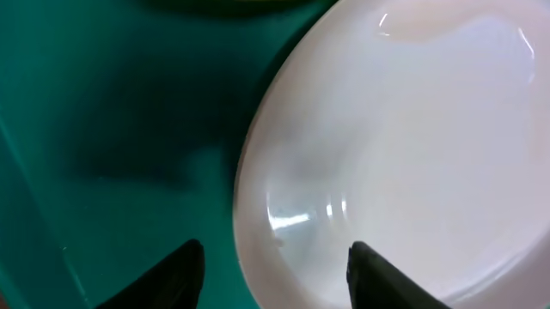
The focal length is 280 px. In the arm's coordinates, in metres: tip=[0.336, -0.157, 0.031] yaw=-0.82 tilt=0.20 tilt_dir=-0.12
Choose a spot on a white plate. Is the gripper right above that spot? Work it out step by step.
White plate: pixel (396, 159)
Where the gripper would land: (263, 208)
Gap right in the image ≈ 0.062 m
Gap up in the image ≈ 0.021 m
Image right, in the arm's axes = (cos(yaw), sin(yaw)) = (cos(-0.82), sin(-0.82)) = (0.682, -0.731)
Image up, in the arm's axes = (-sin(yaw), cos(yaw)) = (0.731, 0.682)
Move = gap right * image right + gap up * image up = 0.062 * (0.682, -0.731) + 0.021 * (0.731, 0.682) = (0.058, -0.031) m
Goal = tip + move = (0.336, -0.157) + (0.058, -0.031) = (0.394, -0.188) m
Length of the move = sqrt(0.058^2 + (-0.031)^2) = 0.066 m
Lined up (within 0.02 m)? 0.066 >= 0.02, so no
